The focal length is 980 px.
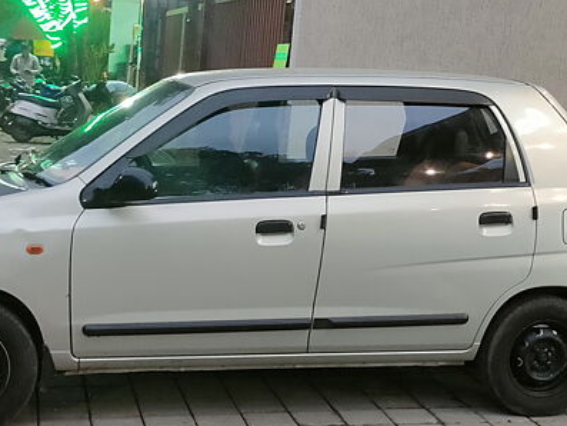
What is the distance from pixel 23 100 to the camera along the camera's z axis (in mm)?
16727

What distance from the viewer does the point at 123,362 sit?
4.61m

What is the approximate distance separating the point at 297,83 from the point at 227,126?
427 mm

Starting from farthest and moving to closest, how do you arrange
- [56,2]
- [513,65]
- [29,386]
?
[56,2] → [513,65] → [29,386]

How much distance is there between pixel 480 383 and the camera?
210 inches

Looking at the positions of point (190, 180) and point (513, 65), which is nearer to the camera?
point (190, 180)

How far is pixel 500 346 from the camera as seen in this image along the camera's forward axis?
16.5 feet

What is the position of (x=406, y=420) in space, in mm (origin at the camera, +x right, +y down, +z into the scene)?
(628, 1063, 5031)

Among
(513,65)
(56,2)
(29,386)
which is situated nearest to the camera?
(29,386)

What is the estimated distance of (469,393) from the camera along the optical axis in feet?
18.0

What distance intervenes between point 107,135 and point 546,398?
8.67 feet

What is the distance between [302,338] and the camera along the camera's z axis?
478cm

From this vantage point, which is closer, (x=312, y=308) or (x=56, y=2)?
(x=312, y=308)

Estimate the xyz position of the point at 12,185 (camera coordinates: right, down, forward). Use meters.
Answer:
(-1.31, -0.13, 4.72)

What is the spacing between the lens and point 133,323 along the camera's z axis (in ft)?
14.9

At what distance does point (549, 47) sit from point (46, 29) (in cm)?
1546

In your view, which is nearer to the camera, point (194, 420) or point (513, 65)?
point (194, 420)

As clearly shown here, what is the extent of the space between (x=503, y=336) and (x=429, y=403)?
1.93 ft

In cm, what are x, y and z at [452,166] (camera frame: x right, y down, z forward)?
(86, -24, 501)

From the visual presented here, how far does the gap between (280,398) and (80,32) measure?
57.2ft

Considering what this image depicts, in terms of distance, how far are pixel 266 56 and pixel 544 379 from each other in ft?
18.9

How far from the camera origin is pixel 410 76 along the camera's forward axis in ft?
16.7

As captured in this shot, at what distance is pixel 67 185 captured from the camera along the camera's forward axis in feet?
14.8
